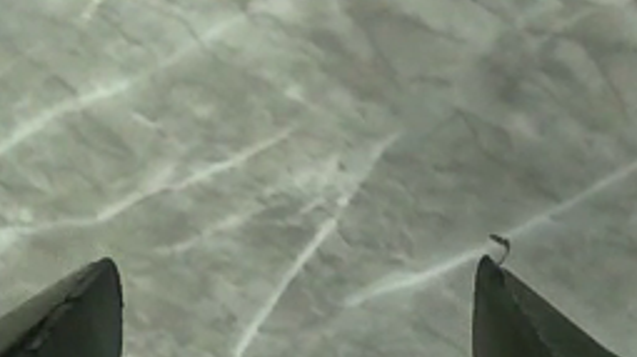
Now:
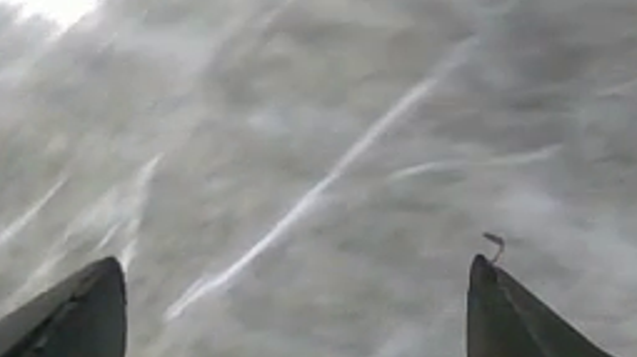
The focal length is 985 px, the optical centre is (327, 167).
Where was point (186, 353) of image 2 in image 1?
[349, 347]
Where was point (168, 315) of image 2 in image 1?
[345, 303]
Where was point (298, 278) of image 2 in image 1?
hidden
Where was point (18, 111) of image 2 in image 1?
[267, 46]
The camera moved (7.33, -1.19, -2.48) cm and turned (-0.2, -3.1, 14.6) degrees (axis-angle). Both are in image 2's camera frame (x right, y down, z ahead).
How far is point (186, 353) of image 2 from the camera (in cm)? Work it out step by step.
Match in image 1: (349, 347)
Lens distortion: small
With the camera's turn undone = (349, 347) rotated by (0.2, 3.1, -14.6) degrees = (446, 326)
Disparity in x = 446 - 186 = 260 px
Pixels from centre = 446 - 327 = 119 px
Depth = (focal length * move right - pixels from centre * move ahead) / disparity = (985 * 7.33 - 119 * (-2.48)) / 260 = (7220.05 - (-295.12)) / 260 = 7515.17 / 260 = 28.9 cm
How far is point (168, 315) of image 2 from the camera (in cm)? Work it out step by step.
Match in image 1: (345, 303)
Lens distortion: small
With the camera's turn undone = (345, 303) rotated by (0.2, 3.1, -14.6) degrees = (431, 284)
Disparity in x = 431 - 168 = 263 px
Pixels from centre = 431 - 327 = 104 px
Depth = (focal length * move right - pixels from centre * move ahead) / disparity = (985 * 7.33 - 104 * (-2.48)) / 263 = (7220.05 - (-257.92)) / 263 = 7477.97 / 263 = 28.4 cm
